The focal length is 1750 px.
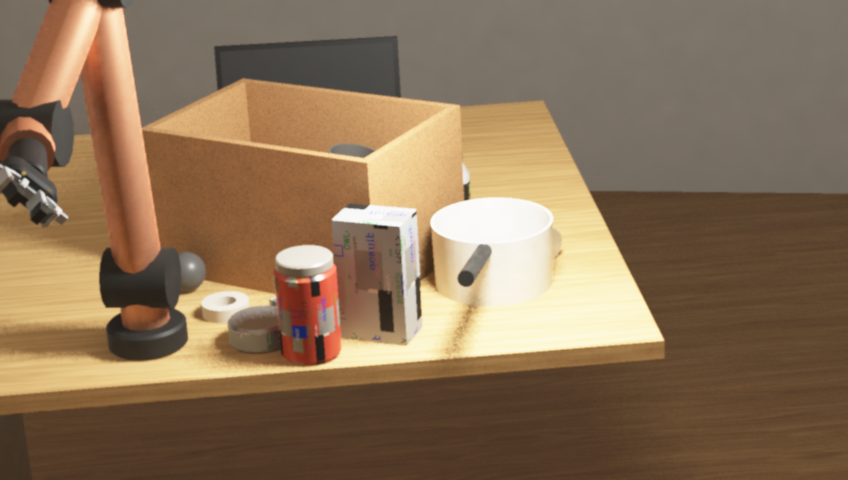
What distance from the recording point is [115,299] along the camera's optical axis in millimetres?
2277

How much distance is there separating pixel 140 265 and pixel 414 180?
410 millimetres

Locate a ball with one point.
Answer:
[191,271]

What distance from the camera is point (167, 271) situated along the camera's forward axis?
89.36 inches

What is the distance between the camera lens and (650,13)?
4.683m

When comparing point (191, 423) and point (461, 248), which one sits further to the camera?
point (191, 423)

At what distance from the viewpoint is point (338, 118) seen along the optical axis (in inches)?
103.05

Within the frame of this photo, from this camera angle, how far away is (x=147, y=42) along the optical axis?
4.946 metres

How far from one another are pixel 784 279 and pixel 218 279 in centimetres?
211.9

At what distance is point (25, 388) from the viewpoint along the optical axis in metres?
2.236

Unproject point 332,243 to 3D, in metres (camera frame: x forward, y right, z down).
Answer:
(2.389, -0.125, 0.005)

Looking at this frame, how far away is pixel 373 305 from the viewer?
2.290m

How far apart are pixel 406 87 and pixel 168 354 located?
8.708ft

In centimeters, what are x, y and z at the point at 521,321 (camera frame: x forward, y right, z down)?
(234.9, 13.1, 11.0)

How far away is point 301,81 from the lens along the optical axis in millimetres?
2968

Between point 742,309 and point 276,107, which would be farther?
point 742,309

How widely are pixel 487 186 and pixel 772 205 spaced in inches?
81.89

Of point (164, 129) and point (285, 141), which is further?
point (285, 141)
